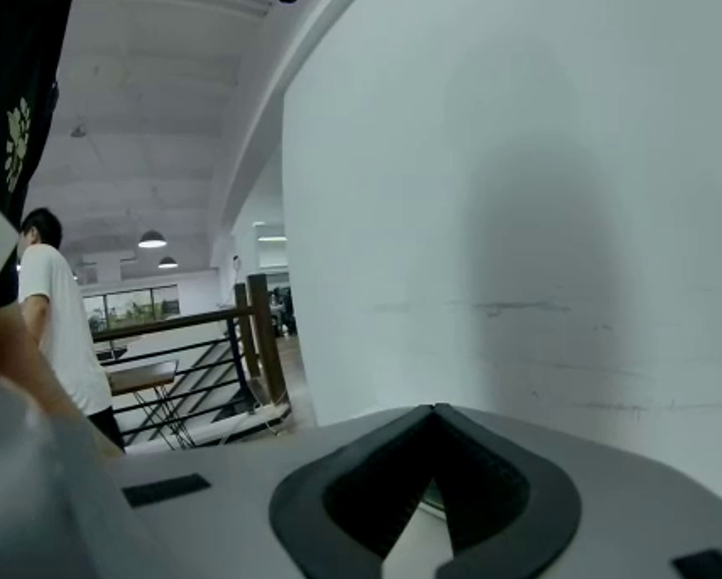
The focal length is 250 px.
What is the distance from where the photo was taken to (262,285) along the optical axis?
231.6 centimetres

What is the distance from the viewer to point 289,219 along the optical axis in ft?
3.75

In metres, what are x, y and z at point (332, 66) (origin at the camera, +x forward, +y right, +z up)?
(0.764, -0.151, 0.790)

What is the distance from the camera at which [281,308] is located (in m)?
5.58

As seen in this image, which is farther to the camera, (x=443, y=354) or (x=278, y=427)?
(x=278, y=427)

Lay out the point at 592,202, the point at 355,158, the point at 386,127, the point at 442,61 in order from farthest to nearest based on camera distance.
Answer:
the point at 355,158 > the point at 386,127 > the point at 442,61 > the point at 592,202

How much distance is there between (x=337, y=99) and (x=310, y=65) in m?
0.43

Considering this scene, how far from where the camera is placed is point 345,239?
0.75m

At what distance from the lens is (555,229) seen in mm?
279

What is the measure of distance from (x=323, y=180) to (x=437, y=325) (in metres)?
0.63

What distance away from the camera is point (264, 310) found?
232.2 cm

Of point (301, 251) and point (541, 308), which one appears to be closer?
point (541, 308)

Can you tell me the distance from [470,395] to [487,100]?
539 millimetres

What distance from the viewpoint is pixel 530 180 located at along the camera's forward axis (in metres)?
0.30

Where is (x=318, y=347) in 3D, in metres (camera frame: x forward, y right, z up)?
(1.033, -0.172, -0.230)

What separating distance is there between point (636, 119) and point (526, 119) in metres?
0.16

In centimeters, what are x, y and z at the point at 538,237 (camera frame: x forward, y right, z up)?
(30.1, 25.0, 7.5)

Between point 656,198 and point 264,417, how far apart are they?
274.6cm

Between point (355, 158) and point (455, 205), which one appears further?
point (355, 158)

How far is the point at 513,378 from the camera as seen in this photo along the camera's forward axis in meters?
0.36

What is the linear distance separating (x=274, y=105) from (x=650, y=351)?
1822 mm

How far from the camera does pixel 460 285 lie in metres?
0.43

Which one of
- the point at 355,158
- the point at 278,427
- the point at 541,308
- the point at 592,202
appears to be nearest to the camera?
the point at 592,202
